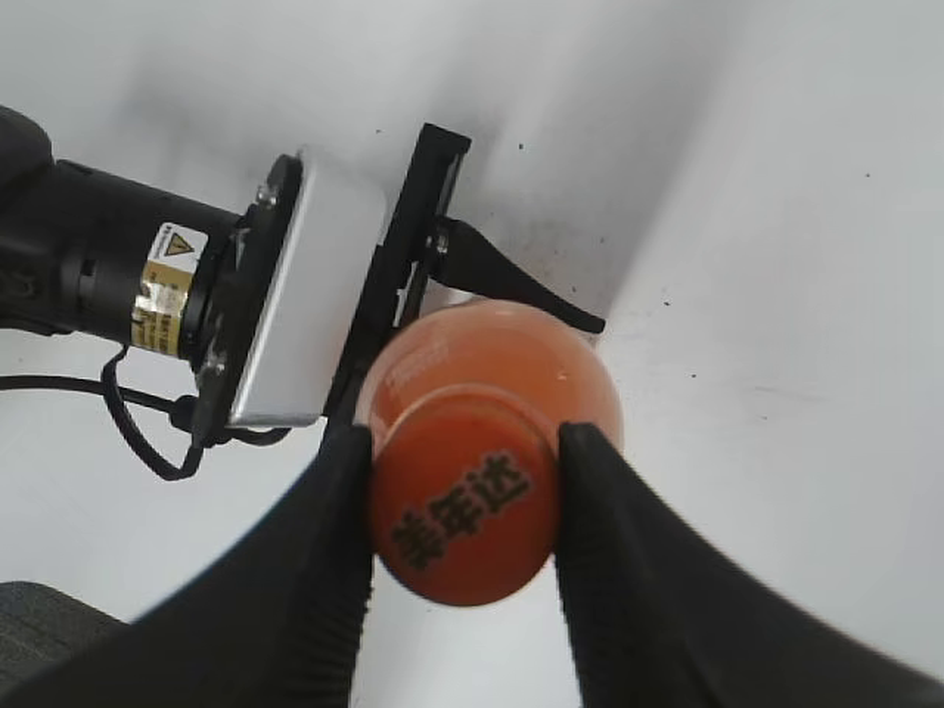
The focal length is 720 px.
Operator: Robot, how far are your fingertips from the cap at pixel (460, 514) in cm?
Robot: 1.5 cm
